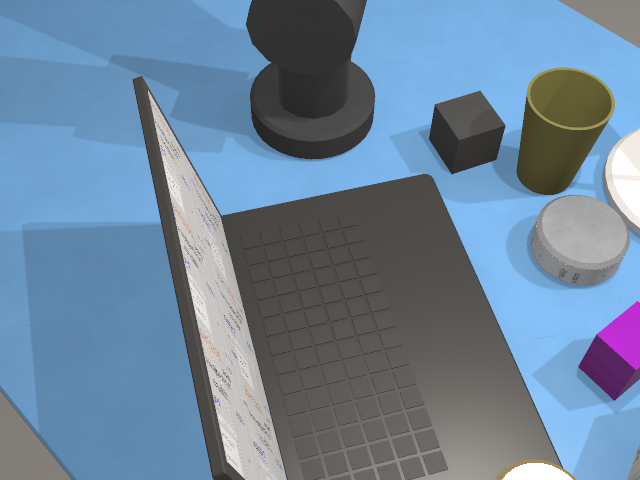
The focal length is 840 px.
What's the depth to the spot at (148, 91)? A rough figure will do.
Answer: 65 cm
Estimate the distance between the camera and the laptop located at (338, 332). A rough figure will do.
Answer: 73 cm
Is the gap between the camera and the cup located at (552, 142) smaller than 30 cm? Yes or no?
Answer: no
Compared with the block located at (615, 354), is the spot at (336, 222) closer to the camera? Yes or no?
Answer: no
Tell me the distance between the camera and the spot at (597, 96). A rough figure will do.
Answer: 79 cm
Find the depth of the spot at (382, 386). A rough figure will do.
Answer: 70 cm
